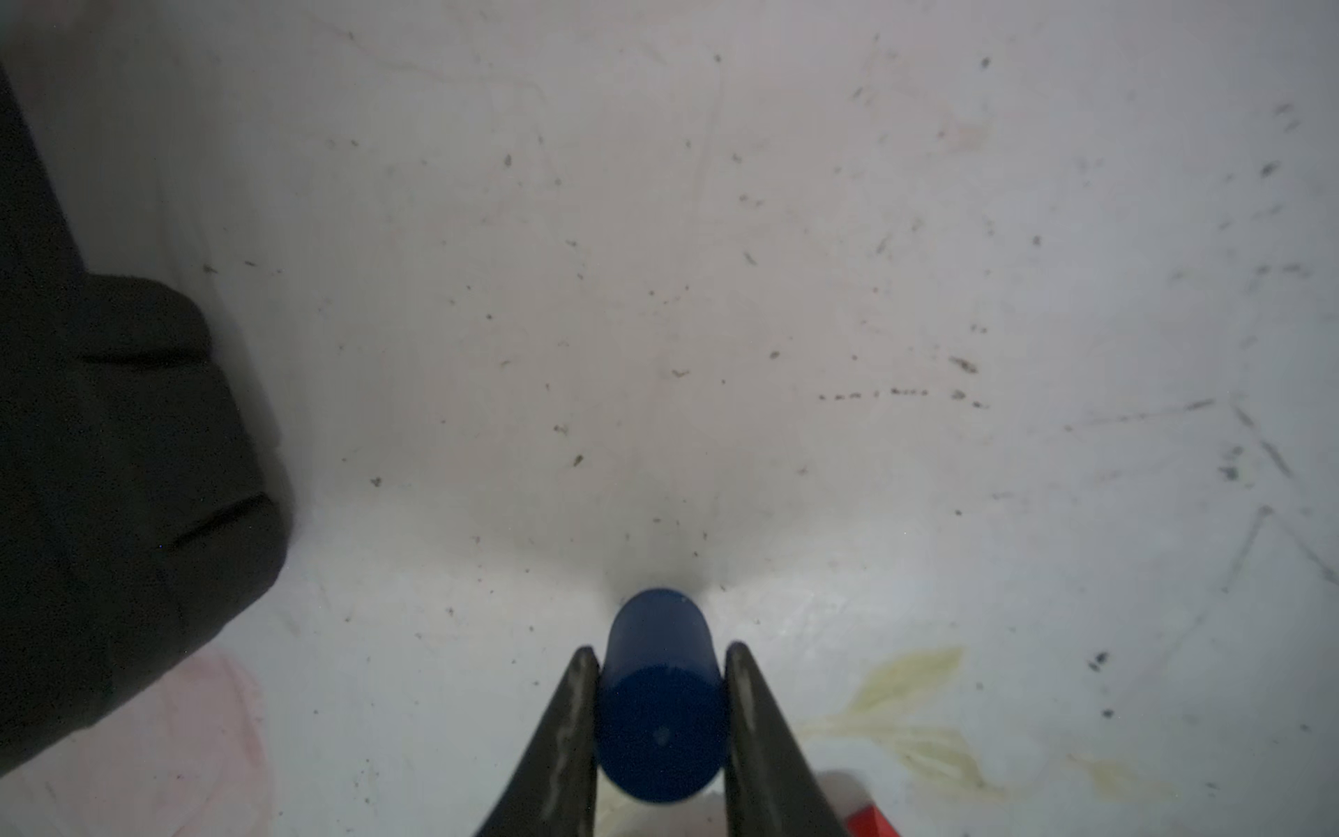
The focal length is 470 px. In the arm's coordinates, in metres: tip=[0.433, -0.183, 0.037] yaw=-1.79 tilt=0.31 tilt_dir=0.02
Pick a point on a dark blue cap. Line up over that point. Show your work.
Dark blue cap: at (659, 696)
Where the gripper would land: (660, 672)
Error right in the picture ≈ 0.001 m
Error up in the picture ≈ 0.007 m (measured in the arm's xy plane; from this camera angle, the point appears below the landing spot)
Picture right, in the arm's axes = (cos(yaw), sin(yaw)) = (cos(-1.79), sin(-1.79)) = (-0.217, -0.976)
Picture up, in the arm's axes = (-sin(yaw), cos(yaw)) = (0.976, -0.217)
Move = error right × picture right + error up × picture up = 0.001 × (-0.217, -0.976) + 0.007 × (0.976, -0.217) = (0.007, -0.002) m
Goal = tip + move = (0.433, -0.183) + (0.007, -0.002) = (0.440, -0.185) m
Distance to move = √(0.007² + (-0.002)²) = 0.007 m
Lined up already (within 0.02 m)? 0.007 < 0.02, so yes
